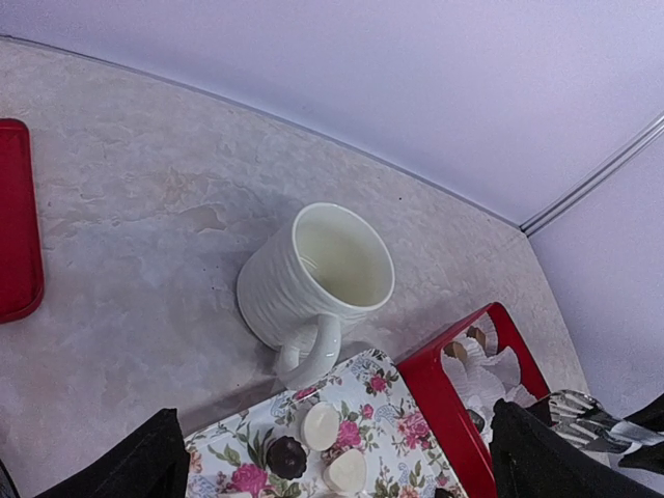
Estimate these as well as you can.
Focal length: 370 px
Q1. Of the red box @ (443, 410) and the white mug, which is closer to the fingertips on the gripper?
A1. the white mug

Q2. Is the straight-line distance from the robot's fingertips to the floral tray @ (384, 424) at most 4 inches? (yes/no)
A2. no

